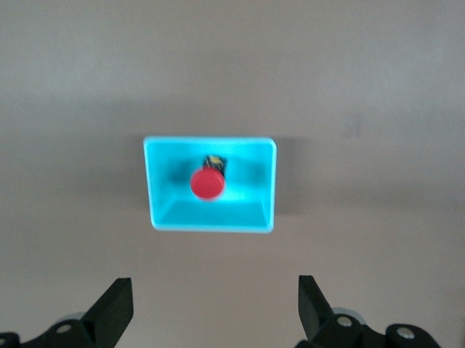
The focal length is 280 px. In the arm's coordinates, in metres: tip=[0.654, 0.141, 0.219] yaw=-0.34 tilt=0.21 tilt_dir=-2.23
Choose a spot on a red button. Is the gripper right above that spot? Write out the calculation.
Red button: pixel (207, 180)
Where the gripper would land: (238, 174)
Error right in the image ≈ -0.028 m
Error up in the image ≈ 0.017 m, ignoring height (the point only appears below the landing spot because of the viewpoint)
Image right, in the arm's axes = (cos(yaw), sin(yaw)) = (cos(-0.34), sin(-0.34)) = (0.943, -0.333)
Image up, in the arm's axes = (-sin(yaw), cos(yaw)) = (0.333, 0.943)
Move = error right × image right + error up × image up = -0.028 × (0.943, -0.333) + 0.017 × (0.333, 0.943) = (-0.021, 0.025) m
New position = tip + move = (0.654, 0.141) + (-0.021, 0.025) = (0.633, 0.166) m
Length of the move = √((-0.021)² + 0.025²) = 0.033 m
Lined up (within 0.02 m)? 0.033 ≥ 0.02, so no
